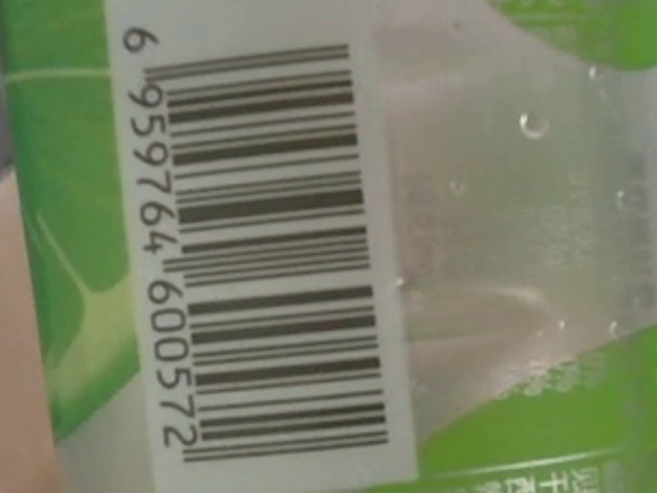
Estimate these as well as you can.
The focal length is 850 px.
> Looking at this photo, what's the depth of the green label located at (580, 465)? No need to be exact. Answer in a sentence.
Its depth is about 5 centimetres.
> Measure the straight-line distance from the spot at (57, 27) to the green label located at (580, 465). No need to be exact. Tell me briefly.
Approximately 5 centimetres.
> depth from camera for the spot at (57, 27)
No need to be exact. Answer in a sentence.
The camera is 6 centimetres from the spot at (57, 27).
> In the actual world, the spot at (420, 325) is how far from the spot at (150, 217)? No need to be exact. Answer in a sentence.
My estimate is 2 centimetres.
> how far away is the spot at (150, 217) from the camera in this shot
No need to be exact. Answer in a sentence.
The depth is 6 centimetres.
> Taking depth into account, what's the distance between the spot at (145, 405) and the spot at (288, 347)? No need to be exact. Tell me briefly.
1 centimetre or so.
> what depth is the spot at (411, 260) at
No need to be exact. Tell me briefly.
About 5 centimetres.
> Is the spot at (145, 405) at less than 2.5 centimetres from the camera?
No.
